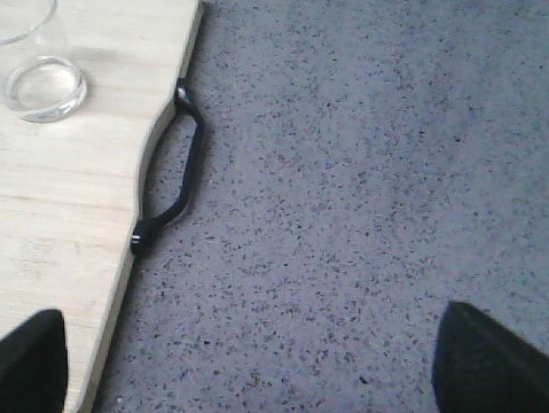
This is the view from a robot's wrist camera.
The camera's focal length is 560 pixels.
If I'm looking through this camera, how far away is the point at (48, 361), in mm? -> 103 mm
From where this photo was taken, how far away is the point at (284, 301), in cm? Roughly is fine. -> 27 cm
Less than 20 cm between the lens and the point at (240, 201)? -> Nope
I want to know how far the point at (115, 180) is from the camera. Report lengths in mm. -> 287 mm
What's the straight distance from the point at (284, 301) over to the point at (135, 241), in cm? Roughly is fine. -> 8 cm
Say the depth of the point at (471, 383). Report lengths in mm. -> 103 mm
